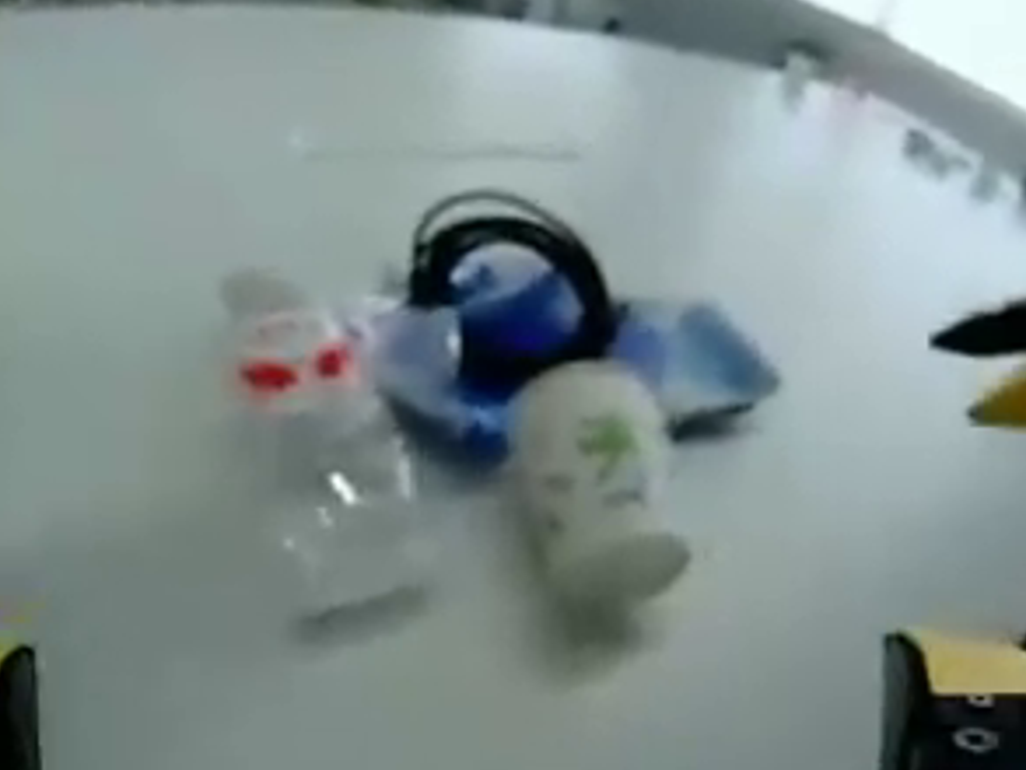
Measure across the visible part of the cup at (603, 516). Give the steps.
Actual span ≈ 10.1 cm
Opposite edges: (561, 365), (630, 608)
Span in pixels = √((630 - 561)² + (608 - 365)²) = 253 px
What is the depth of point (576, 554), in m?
0.25
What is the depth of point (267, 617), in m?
0.25
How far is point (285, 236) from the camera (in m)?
0.47
